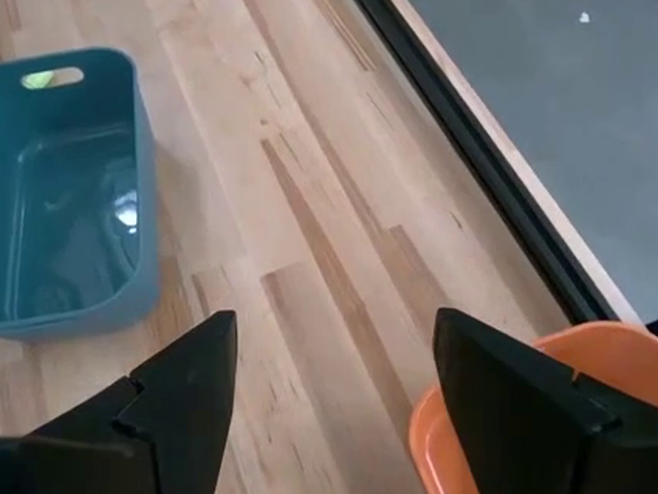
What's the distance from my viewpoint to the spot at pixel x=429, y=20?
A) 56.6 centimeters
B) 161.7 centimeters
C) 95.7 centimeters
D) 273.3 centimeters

B

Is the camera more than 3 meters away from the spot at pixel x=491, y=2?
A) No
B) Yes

A

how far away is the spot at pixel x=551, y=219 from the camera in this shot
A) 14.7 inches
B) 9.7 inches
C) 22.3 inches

A

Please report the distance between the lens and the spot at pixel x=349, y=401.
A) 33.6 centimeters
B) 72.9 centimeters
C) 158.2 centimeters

A

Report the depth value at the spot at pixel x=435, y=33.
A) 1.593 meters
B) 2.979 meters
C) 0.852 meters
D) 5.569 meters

A

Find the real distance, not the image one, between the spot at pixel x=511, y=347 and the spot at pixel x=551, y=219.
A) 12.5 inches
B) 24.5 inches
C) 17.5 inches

A

